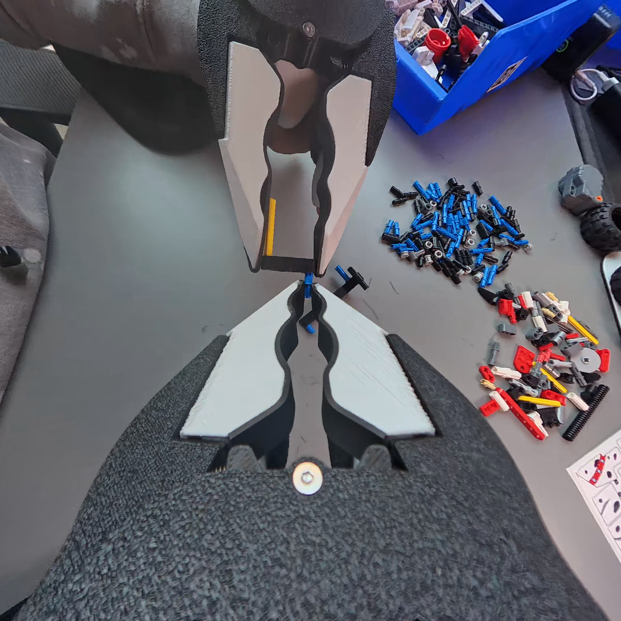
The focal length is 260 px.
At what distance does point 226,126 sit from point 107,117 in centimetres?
20.6

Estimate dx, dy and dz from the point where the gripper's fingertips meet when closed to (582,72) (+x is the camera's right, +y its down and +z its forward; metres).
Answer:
(0.386, -0.323, 0.217)

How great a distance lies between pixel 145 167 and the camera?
23.3cm

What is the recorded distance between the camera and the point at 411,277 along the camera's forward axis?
0.252 meters

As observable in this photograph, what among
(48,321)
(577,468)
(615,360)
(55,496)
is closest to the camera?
(55,496)

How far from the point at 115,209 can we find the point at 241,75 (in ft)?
0.545

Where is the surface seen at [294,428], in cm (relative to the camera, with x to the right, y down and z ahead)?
(-1.3, 9.1, 20.0)

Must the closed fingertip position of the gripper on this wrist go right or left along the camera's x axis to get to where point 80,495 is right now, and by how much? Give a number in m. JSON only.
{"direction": "left", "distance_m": 0.148}

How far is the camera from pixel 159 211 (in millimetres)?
226

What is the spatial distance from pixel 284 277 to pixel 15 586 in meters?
0.253

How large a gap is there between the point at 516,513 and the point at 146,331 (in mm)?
224

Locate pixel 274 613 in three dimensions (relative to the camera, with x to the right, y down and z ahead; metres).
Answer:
(-0.005, 0.043, 0.037)

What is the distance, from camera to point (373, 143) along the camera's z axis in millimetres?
140

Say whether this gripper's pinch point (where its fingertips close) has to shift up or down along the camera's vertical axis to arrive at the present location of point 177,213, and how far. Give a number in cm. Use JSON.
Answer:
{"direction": "up", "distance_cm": 7.0}

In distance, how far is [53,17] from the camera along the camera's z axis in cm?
20.3

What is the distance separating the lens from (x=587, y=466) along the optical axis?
9.13 inches

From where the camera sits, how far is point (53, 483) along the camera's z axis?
0.548ft

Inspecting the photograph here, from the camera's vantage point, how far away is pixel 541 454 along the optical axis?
0.228 meters

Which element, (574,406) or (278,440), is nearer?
(278,440)

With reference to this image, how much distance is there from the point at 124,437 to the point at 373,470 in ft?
0.194

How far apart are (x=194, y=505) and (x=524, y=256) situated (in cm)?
35.9

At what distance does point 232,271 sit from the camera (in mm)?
223

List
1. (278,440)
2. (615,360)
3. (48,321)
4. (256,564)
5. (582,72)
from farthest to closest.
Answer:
(582,72) > (615,360) > (48,321) > (278,440) > (256,564)

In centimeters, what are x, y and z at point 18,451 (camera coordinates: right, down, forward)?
(-18.9, 9.1, 16.8)

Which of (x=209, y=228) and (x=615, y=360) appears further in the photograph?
(x=615, y=360)

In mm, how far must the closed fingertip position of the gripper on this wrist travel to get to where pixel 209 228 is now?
131
